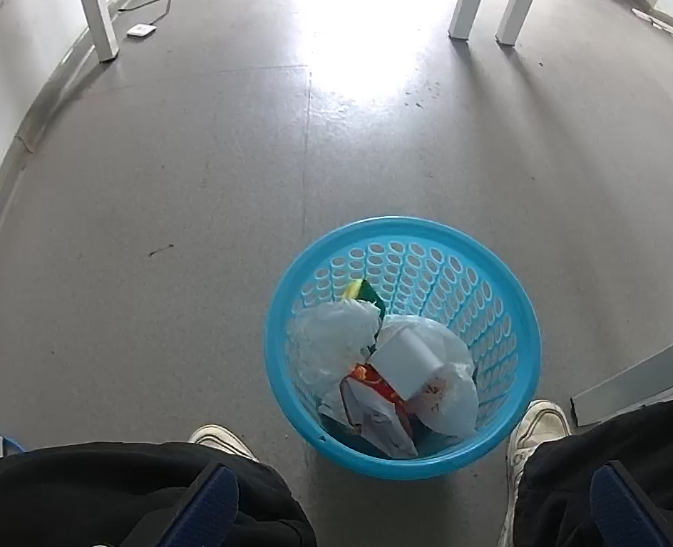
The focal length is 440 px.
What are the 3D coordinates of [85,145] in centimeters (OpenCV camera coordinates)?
(-59.9, -32.1, 88.8)

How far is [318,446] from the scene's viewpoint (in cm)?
35.8

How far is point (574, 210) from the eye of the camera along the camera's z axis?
0.825m

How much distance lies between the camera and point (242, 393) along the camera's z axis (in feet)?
2.037

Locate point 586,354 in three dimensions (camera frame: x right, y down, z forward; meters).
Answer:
(0.431, 0.131, 0.661)

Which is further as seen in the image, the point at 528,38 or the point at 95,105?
the point at 528,38

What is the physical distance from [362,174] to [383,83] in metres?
0.320

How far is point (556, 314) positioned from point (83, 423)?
821 millimetres

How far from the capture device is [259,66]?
102.2 centimetres

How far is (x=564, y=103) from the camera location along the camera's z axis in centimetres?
102.4

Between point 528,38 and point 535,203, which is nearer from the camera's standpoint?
point 535,203

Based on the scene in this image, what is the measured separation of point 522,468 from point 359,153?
650 mm

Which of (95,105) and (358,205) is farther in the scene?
(95,105)

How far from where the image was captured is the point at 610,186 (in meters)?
0.876

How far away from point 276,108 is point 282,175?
214mm

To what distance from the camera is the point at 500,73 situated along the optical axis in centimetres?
106.3

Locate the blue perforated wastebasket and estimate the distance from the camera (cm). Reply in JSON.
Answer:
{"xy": [478, 296], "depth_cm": 48.8}

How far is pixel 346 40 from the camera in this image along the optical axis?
3.604 ft
